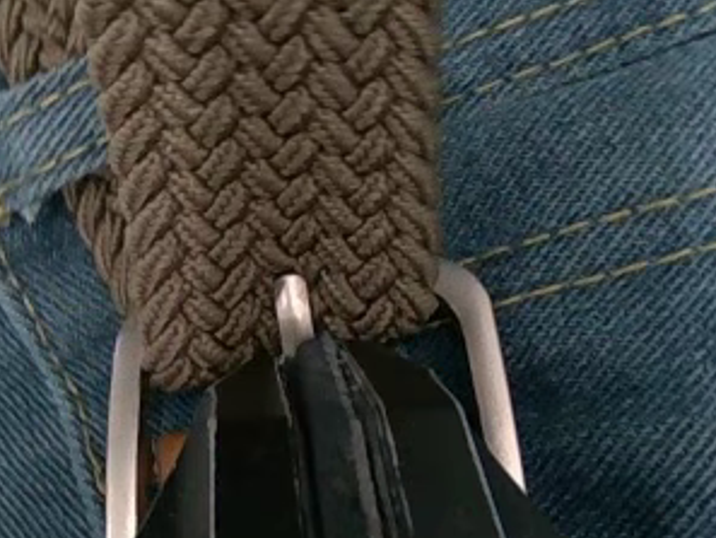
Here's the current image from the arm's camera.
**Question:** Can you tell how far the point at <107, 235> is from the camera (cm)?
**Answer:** I'd say 9.7 cm.

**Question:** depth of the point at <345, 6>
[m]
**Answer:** The point at <345, 6> sits about 0.077 m away.

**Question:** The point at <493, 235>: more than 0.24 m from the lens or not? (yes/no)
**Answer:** No.

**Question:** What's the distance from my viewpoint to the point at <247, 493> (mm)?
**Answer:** The camera is 65 mm from the point at <247, 493>.

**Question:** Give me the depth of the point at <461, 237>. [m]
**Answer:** Approximately 0.107 m.

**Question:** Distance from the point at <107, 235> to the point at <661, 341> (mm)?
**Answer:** 57 mm or so.

